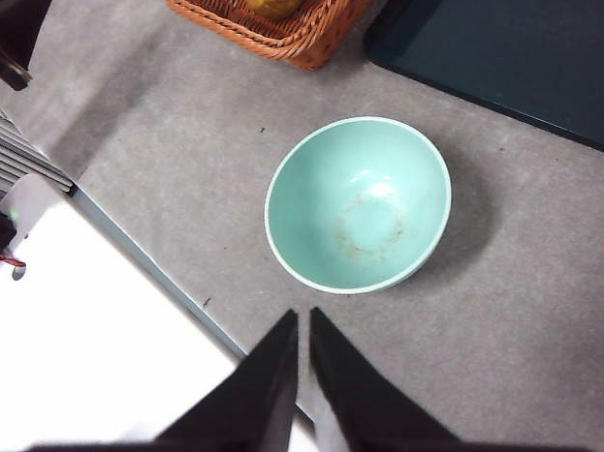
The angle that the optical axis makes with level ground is 61 degrees.
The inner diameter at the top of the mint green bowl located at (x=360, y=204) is 112 mm.
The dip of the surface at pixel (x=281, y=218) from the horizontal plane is 73 degrees.
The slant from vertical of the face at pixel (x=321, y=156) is 19 degrees.
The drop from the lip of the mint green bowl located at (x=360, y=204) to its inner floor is 61 mm.
